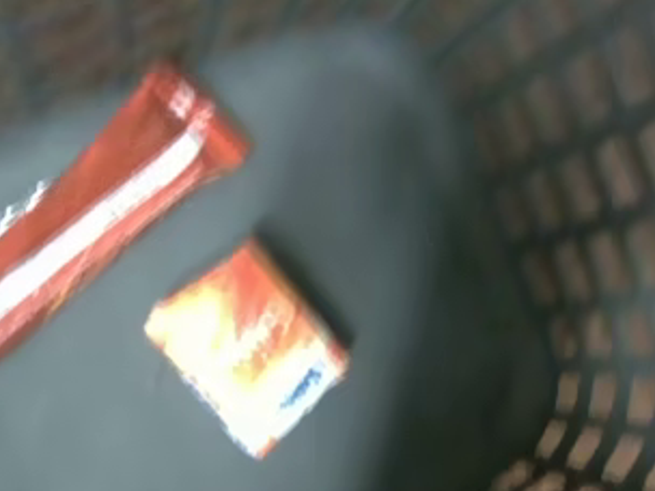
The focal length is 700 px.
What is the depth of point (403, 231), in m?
0.336
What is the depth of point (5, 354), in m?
0.279
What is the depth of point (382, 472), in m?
0.329
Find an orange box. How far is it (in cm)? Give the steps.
Location: (242, 337)
Endpoints: (196, 283), (306, 413)
Size in pixels = √((306 - 196)² + (413 - 283)²) = 170 px
Actual size ≈ 7.1 cm
Depth = focal length · actual size / size in pixels = 700 · 7.1 / 170 = 29.2 cm
